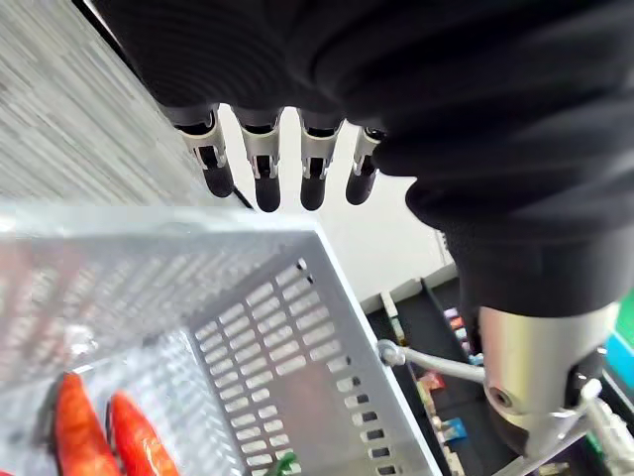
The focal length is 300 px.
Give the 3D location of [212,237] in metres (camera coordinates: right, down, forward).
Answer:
(-0.062, -0.006, 0.164)

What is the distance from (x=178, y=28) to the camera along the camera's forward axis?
0.082 meters

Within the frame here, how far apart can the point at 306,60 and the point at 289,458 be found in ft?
0.994

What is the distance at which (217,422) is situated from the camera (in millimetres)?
284

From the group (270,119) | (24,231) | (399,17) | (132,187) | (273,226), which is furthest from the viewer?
(132,187)

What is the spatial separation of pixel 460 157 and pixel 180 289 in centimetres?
18.9

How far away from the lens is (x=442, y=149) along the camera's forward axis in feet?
0.277

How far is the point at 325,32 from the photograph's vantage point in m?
0.070

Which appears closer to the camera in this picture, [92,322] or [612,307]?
[612,307]

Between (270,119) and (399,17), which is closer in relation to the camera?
(399,17)

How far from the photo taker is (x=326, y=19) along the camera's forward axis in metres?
0.067

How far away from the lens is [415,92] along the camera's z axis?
0.212 feet

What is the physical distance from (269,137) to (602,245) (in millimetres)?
148

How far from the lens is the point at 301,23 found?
7.1cm

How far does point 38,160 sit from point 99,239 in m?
0.991

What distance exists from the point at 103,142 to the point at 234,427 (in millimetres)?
1175

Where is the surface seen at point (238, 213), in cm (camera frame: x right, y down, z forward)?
(-5.2, -2.1, 17.8)

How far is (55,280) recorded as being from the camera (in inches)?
4.88

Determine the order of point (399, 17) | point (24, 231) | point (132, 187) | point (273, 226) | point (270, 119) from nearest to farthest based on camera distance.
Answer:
point (399, 17) → point (24, 231) → point (270, 119) → point (273, 226) → point (132, 187)

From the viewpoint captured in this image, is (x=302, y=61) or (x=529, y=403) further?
(x=529, y=403)

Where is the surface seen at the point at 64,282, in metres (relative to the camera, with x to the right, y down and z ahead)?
(-0.111, 0.014, 0.128)

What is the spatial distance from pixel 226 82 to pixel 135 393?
24.5 cm

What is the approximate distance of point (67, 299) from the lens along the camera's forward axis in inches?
5.54
